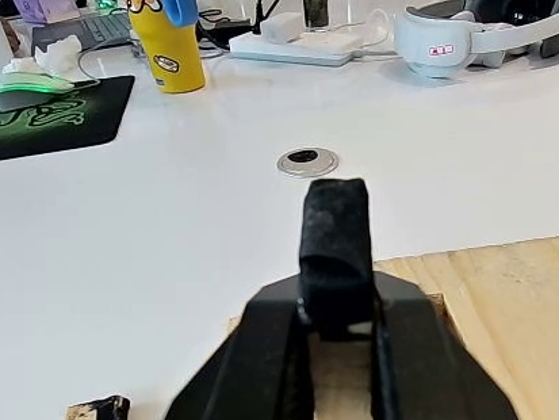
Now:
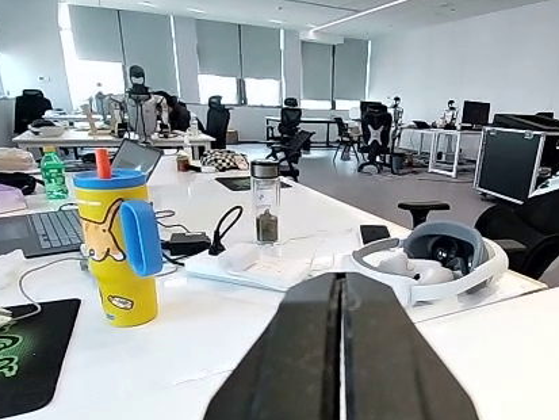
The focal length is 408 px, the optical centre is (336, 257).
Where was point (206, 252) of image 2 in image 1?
[250, 33]
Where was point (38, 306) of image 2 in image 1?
[98, 81]
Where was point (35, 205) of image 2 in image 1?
[88, 14]
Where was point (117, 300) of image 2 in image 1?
[162, 60]
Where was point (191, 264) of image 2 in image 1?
[235, 44]
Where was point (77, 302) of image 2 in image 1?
[132, 78]
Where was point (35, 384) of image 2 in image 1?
[100, 128]
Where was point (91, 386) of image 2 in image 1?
[148, 130]
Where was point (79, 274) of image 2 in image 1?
[131, 59]
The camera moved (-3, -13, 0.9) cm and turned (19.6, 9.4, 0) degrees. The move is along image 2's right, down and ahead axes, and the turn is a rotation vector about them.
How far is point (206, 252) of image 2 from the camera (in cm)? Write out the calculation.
Same point in image 1: (250, 33)
Lens distortion: small
Corrected for the turn = (250, 33) rotated by (-19.6, -9.4, 0) degrees = (191, 185)
Disparity in y = 185 − 252 = -67 px
Pixels from centre = 185 − 257 = -72 px
Depth = (focal length × move down − pixels from centre × move ahead) ÷ disparity = (408 × (-13) − (-72) × 0.9) ÷ (-67) = (-5304 − (-64.8)) ÷ (-67) = -5239.2 ÷ (-67) = 78.2 cm
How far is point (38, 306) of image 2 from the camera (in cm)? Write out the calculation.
Same point in image 1: (98, 81)
Lens distortion: small
Corrected for the turn = (98, 81) rotated by (-19.6, -9.4, 0) degrees = (25, 220)
Disparity in y = 220 − 306 = -86 px
Pixels from centre = 220 − 257 = -37 px
Depth = (focal length × move down − pixels from centre × move ahead) ÷ disparity = (408 × (-13) − (-37) × 0.9) ÷ (-86) = (-5304 − (-33.3)) ÷ (-86) = -5270.7 ÷ (-86) = 61.3 cm
